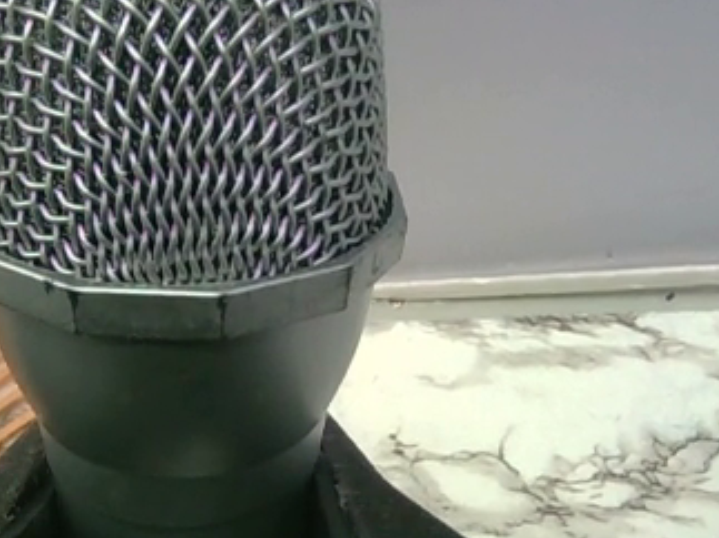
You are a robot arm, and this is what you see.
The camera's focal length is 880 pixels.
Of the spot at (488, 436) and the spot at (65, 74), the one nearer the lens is the spot at (65, 74).
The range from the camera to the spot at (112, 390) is 8 cm.
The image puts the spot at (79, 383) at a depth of 9 cm.
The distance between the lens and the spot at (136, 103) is 8 cm.
